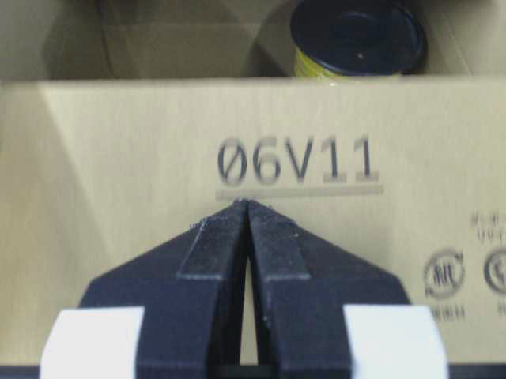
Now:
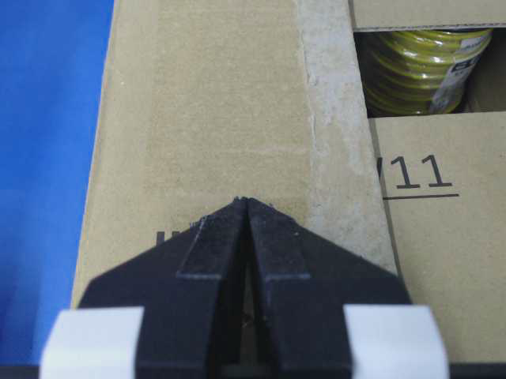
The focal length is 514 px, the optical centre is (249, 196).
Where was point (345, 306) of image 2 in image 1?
on the gripper
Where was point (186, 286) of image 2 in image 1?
on the gripper
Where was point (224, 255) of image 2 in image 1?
on the gripper
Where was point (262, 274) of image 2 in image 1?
on the gripper
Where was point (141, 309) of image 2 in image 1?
on the gripper
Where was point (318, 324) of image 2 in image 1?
on the gripper
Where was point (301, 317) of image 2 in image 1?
on the gripper
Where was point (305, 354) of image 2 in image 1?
on the gripper
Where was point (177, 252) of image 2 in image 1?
on the gripper
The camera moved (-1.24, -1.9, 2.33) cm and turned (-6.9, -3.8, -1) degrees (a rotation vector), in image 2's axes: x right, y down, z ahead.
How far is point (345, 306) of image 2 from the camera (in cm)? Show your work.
Match in image 1: it moves with the camera, so can't triangulate
Depth ≈ 8.5 cm
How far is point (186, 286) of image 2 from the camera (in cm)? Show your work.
Match in image 1: it moves with the camera, so can't triangulate
Depth ≈ 9.4 cm
